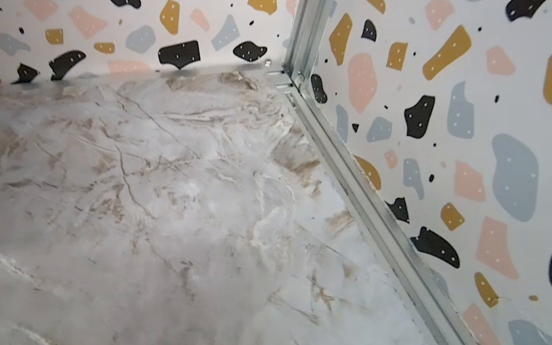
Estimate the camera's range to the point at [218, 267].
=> 312 millimeters.
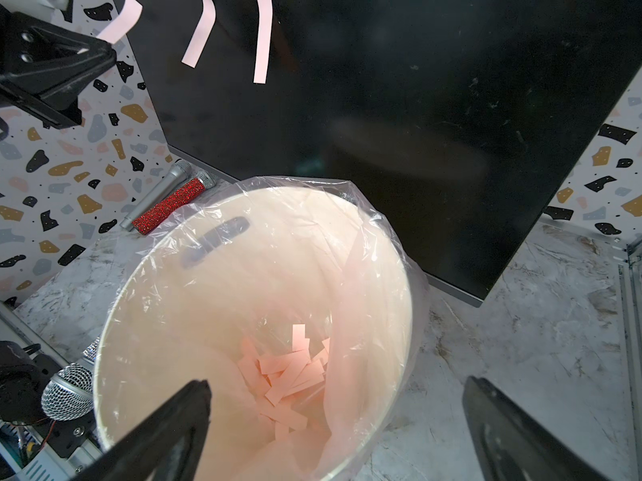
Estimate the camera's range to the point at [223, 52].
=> 340 millimeters.
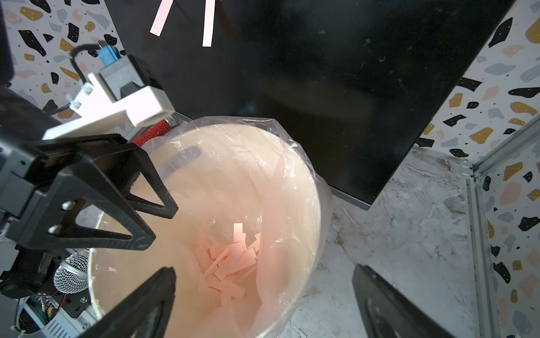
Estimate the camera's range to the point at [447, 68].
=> 173 millimeters.
